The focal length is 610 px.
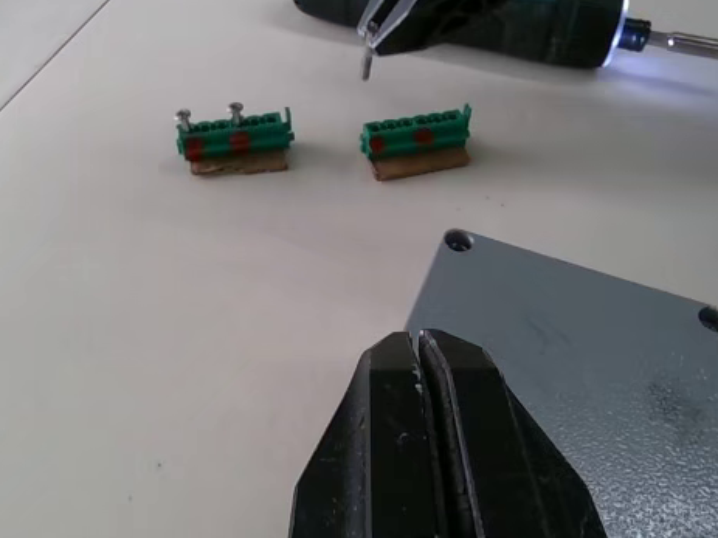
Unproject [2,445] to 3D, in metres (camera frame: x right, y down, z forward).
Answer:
(-0.110, 0.054, 0.182)

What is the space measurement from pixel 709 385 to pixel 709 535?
3.7 cm

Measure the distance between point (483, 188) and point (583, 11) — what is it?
110 millimetres

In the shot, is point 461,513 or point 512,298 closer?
point 461,513

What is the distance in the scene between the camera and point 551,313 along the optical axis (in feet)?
0.502

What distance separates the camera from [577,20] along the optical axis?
30.1 cm

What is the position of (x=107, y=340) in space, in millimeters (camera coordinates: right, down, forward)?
(-87, 25, 209)

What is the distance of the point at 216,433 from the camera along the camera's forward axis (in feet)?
0.616

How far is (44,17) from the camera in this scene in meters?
0.344

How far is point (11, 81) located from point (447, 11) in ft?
0.718

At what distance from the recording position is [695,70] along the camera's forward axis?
0.333m

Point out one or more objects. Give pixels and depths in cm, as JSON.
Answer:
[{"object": "lid", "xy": [590, 393], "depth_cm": 13.9}]

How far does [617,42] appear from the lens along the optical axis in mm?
319

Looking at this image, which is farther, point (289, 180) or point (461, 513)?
point (289, 180)

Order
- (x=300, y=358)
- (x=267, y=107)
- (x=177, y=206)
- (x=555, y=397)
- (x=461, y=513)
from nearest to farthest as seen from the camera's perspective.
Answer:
(x=461, y=513), (x=555, y=397), (x=300, y=358), (x=177, y=206), (x=267, y=107)

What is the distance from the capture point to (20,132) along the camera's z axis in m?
0.280

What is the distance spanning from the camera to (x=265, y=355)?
0.207 meters

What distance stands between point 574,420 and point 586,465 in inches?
0.41
